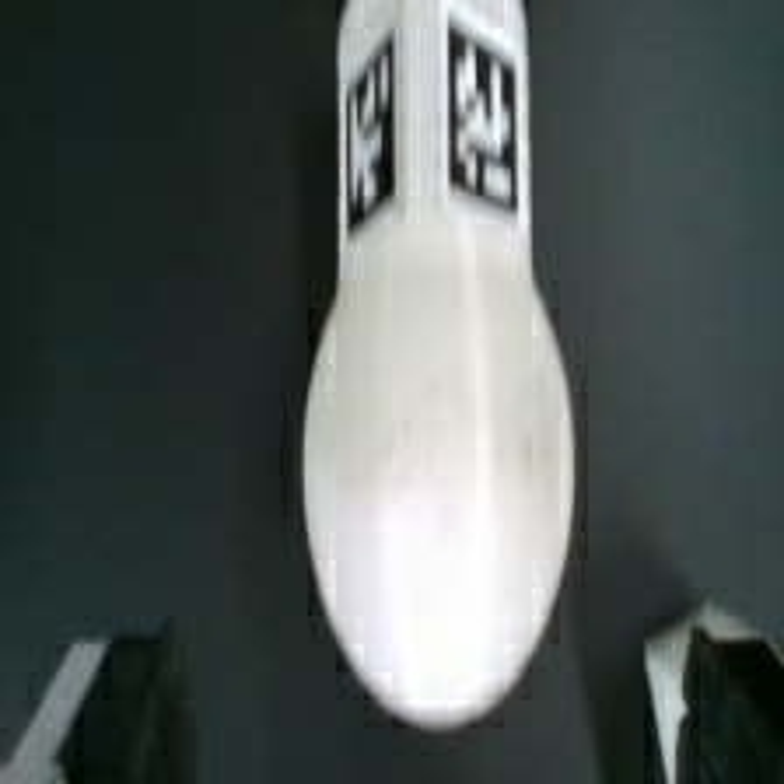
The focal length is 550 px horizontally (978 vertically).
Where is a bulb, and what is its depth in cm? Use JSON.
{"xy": [435, 421], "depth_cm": 10.0}
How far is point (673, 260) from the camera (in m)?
0.16
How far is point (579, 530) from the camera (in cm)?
16.1
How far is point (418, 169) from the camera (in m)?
0.11
